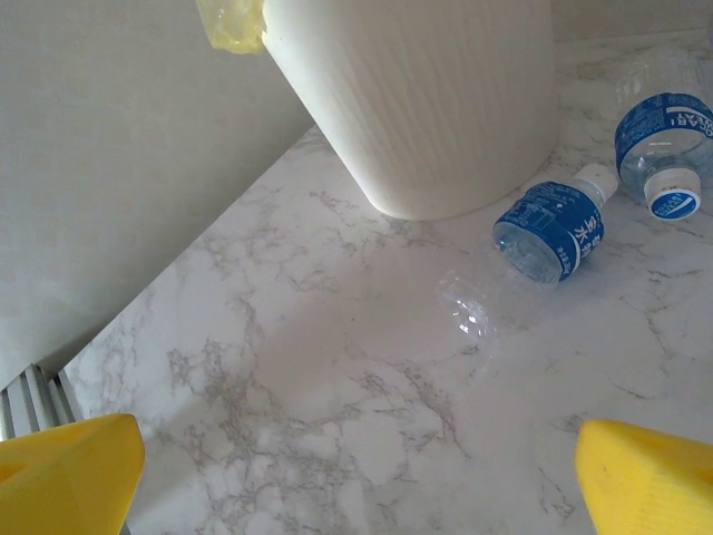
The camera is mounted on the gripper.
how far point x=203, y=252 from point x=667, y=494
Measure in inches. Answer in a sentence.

distance from point x=203, y=252 to point x=667, y=494 is roughly 23.7 in

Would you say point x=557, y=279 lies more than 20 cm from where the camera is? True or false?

true

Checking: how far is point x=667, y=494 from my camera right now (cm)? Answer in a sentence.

The estimated depth of point x=667, y=494 from the camera is 6.7 cm.

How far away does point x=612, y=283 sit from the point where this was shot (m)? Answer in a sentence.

The depth of point x=612, y=283 is 0.311 m.

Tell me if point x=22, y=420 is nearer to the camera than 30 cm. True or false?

false

